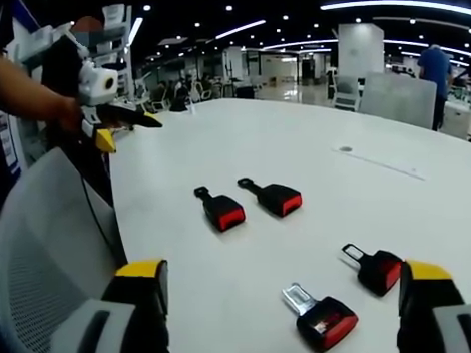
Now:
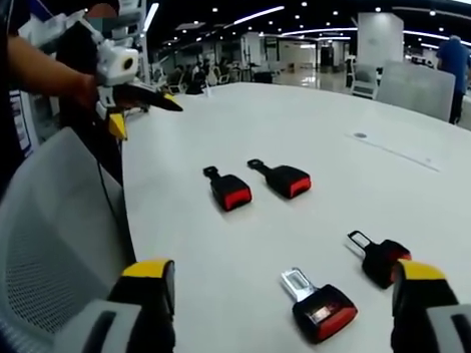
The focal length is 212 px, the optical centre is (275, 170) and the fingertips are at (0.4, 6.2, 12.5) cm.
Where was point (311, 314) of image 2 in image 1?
[315, 325]
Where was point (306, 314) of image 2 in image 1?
[310, 325]
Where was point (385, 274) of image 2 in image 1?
[380, 283]
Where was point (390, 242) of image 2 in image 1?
[383, 252]
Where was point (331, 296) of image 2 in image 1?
[332, 307]
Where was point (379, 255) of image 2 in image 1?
[373, 265]
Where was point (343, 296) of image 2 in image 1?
[343, 306]
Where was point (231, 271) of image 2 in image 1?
[232, 289]
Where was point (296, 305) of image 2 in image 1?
[299, 318]
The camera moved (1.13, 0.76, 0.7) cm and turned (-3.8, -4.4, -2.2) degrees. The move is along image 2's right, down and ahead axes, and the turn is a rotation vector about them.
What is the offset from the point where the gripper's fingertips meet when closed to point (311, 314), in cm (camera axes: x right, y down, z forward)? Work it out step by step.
Same point in image 1: (315, 325)
Lens distortion: noticeable, but triangulation still works here
Corrected for the turn = (315, 325) rotated by (3.8, 4.4, 2.2) degrees = (324, 308)
Disparity in x = 324 - 311 = 13 px
Pixels from centre = 324 - 275 = 49 px
Depth = (focal length * move right - pixels from centre * move ahead) / disparity = (212 * 1.13 - 49 * 0.7) / 13 = (239.56 - 34.3) / 13 = 205.26 / 13 = 15.8 cm
Right of the camera ≈ 3.3 cm
Down from the camera ≈ 13.1 cm
From the fingertips = (right, down, depth) - fingertips = (3.3, 13.1, 15.8) - (0.4, 6.2, 12.5) = (2.9, 6.9, 3.3) cm
If I closed now, would that point be between the fingertips? no
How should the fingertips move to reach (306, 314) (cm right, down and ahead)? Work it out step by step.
Same point in image 1: (310, 325)
Lens distortion: noticeable, but triangulation still works here
Corrected for the turn = (310, 325) rotated by (3.8, 4.4, 2.2) degrees = (319, 308)
Disparity in x = 319 - 306 = 13 px
Pixels from centre = 319 - 275 = 44 px
Depth = (focal length * move right - pixels from centre * move ahead) / disparity = (212 * 1.13 - 44 * 0.7) / 13 = (239.56 - 30.8) / 13 = 208.76 / 13 = 16.1 cm
Right of the camera ≈ 2.8 cm
Down from the camera ≈ 13.3 cm
From the fingertips = (right, down, depth) - fingertips = (2.8, 13.3, 16.1) - (0.4, 6.2, 12.5) = (2.4, 7.1, 3.6) cm
If I closed now, would that point be between the fingertips? no
